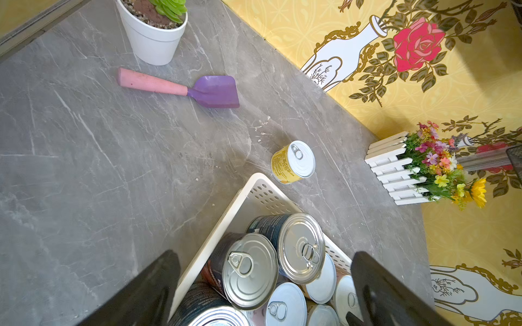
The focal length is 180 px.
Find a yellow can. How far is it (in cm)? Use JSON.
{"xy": [292, 163], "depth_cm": 35.9}
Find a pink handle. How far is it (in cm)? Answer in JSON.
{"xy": [131, 79], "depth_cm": 27.7}
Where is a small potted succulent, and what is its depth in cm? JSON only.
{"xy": [153, 19], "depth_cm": 26.9}
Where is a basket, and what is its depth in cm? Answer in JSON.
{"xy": [260, 199], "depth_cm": 34.0}
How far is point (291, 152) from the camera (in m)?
0.37
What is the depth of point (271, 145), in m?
0.42
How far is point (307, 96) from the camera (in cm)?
55.3
